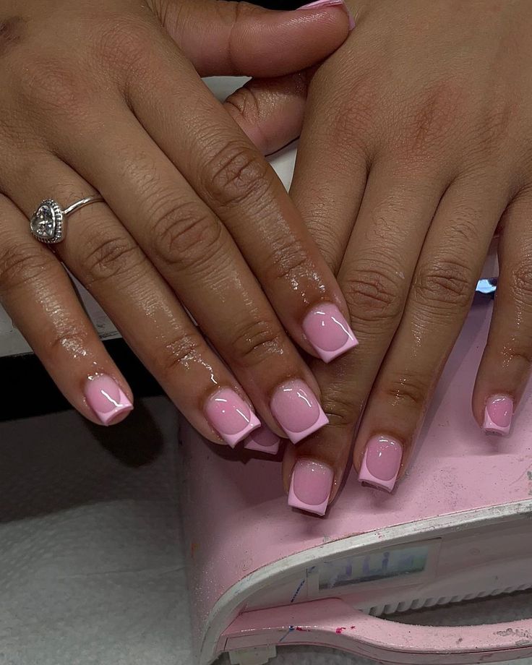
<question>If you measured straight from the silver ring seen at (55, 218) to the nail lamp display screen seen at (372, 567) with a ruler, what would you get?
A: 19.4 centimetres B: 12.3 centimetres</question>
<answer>B</answer>
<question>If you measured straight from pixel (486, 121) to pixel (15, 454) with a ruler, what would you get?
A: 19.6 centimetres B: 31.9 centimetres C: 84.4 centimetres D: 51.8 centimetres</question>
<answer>A</answer>
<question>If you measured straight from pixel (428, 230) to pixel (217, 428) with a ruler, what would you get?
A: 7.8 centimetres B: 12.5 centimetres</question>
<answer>A</answer>
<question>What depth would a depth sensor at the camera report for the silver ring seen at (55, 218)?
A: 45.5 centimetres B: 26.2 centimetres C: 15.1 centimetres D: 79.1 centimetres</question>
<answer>B</answer>
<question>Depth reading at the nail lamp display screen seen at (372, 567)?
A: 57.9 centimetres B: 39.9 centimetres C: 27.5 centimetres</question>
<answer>C</answer>
